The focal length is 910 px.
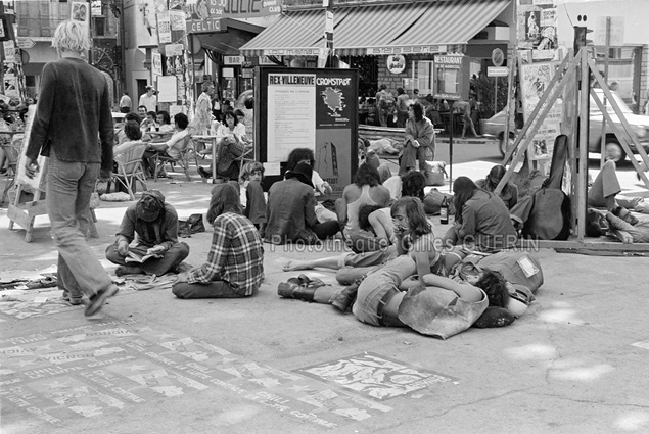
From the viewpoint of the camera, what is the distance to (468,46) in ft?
86.3

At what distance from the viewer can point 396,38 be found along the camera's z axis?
81.5 ft

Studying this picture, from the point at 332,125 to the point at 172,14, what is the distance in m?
7.81

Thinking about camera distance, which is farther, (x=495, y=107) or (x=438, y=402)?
(x=495, y=107)

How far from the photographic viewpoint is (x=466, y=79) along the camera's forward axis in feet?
47.7

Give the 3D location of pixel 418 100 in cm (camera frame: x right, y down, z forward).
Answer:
(284, -352, 2762)

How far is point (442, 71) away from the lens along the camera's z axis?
14.7 meters

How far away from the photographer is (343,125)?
11938mm

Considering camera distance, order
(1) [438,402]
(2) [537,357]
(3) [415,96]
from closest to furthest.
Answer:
1. (1) [438,402]
2. (2) [537,357]
3. (3) [415,96]

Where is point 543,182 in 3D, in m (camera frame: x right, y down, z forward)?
(2.47, -0.39, 10.33)

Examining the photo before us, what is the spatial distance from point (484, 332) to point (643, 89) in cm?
2402

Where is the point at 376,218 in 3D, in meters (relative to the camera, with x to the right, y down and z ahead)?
(0.52, 0.01, 9.13)

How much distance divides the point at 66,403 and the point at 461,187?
4.79m

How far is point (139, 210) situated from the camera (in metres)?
7.93

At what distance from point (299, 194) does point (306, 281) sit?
2.29m

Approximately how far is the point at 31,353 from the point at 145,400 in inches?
48.4

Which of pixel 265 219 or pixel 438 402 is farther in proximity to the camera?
pixel 265 219

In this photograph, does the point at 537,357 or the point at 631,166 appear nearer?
the point at 537,357

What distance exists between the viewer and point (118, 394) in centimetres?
496

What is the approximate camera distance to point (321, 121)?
1167 cm

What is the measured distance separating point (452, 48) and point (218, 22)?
9.66 meters

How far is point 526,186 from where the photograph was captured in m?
11.4

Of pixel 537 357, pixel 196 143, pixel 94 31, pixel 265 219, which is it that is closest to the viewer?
pixel 537 357
